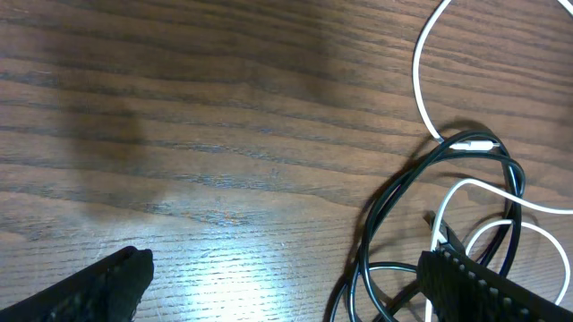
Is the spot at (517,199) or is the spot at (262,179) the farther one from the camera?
spot at (517,199)
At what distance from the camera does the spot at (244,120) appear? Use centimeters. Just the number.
13.8
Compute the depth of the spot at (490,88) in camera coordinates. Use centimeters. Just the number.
18.2
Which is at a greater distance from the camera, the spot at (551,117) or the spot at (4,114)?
spot at (551,117)
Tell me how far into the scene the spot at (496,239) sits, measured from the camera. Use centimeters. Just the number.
21.0
